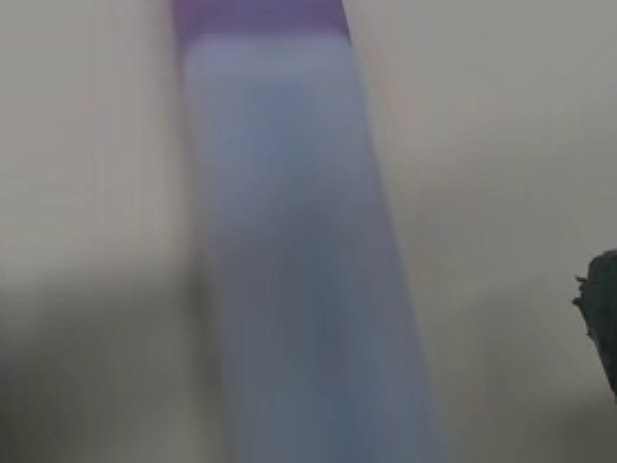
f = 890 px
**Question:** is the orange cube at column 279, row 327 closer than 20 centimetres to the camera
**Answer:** not in the image

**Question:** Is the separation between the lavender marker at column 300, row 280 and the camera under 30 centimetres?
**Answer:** yes

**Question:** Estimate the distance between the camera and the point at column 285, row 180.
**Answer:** 12.4 centimetres

